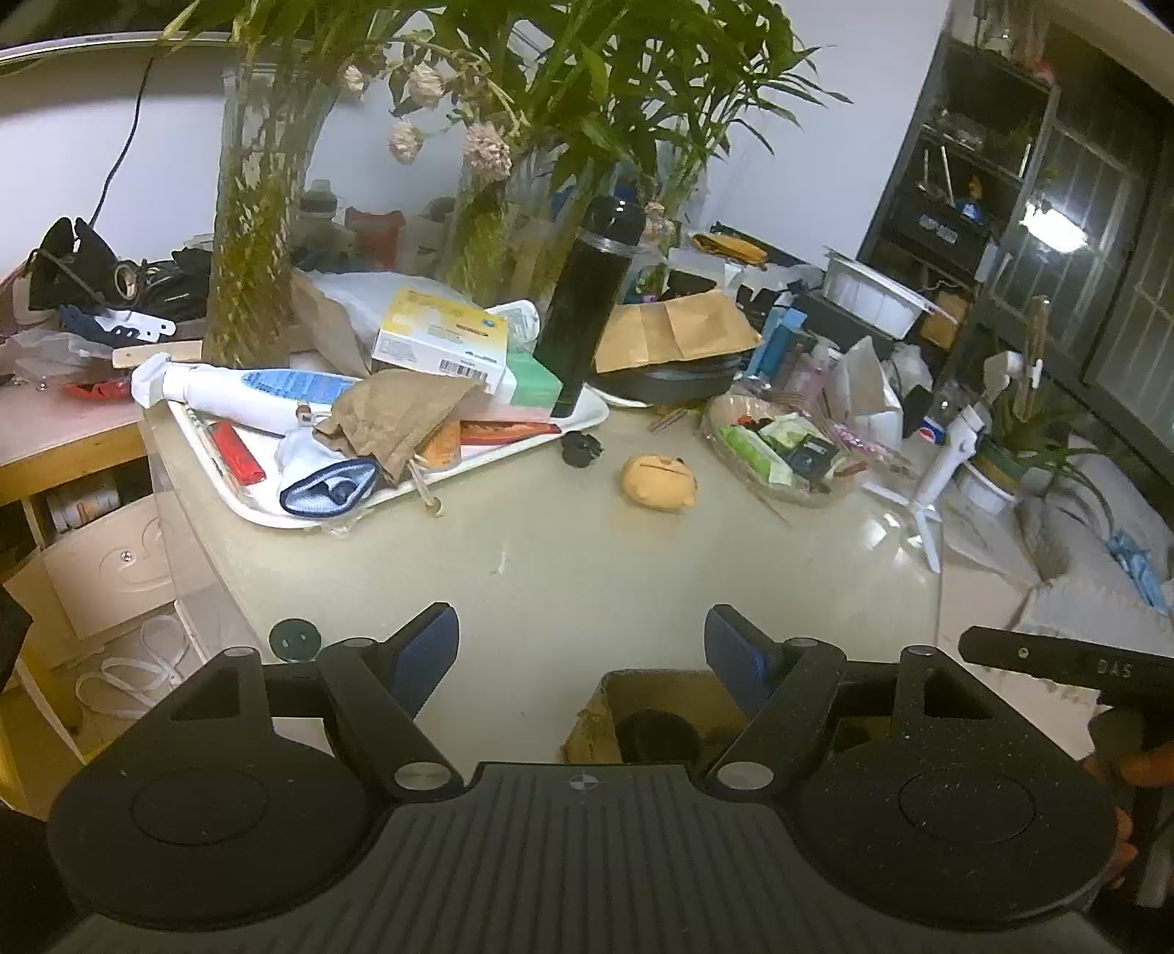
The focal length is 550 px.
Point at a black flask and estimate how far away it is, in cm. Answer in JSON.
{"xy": [609, 233], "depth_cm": 47.6}
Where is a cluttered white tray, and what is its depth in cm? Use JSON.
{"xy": [258, 505], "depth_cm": 31.8}
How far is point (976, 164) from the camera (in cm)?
101.1
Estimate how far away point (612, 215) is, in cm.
46.7
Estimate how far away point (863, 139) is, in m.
1.149
